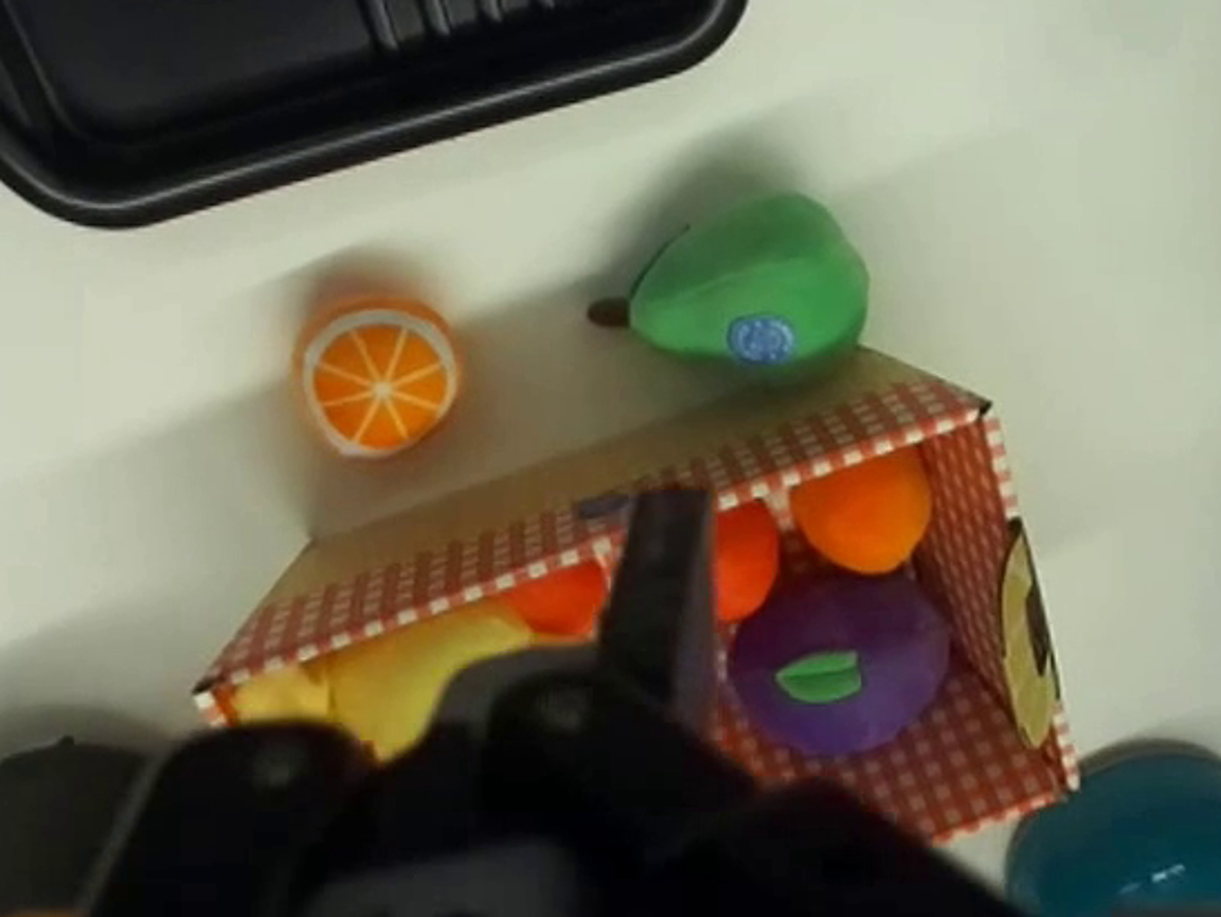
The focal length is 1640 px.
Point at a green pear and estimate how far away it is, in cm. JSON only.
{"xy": [750, 285], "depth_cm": 54.2}
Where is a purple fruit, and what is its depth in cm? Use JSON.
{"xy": [841, 665], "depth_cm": 60.5}
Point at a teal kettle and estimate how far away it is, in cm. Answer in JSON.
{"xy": [1150, 842], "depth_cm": 73.6}
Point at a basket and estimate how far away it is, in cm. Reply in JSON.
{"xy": [557, 481], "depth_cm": 58.1}
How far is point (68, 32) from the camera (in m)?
0.504
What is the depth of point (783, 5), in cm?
56.1
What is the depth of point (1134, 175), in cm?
62.6
